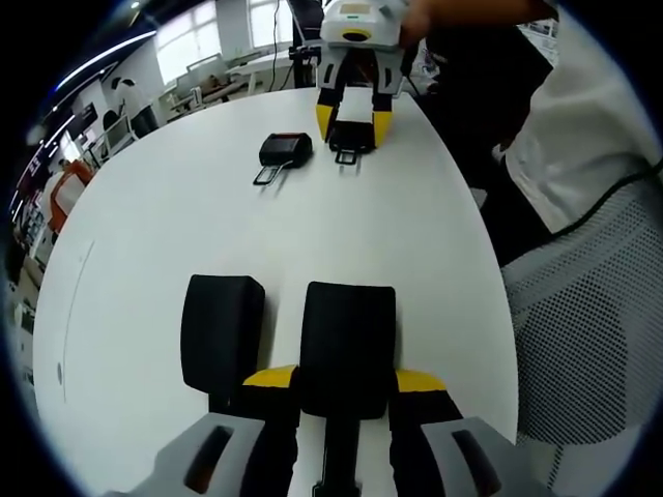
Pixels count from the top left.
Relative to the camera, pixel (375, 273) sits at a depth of 16 centimetres.
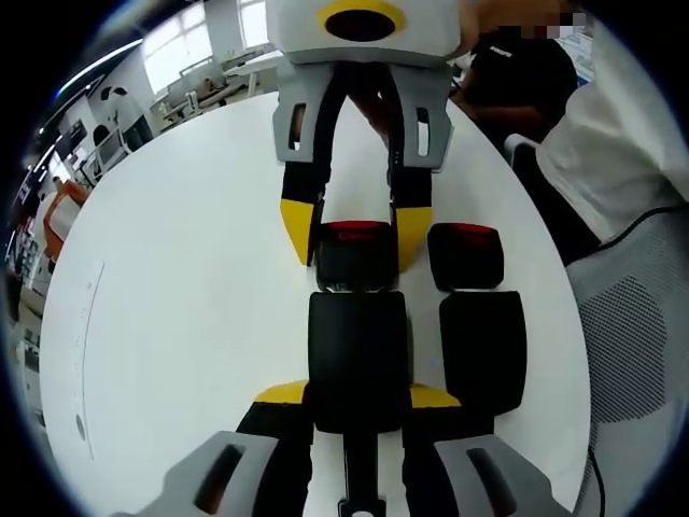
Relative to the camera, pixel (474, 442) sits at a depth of 5 centimetres.
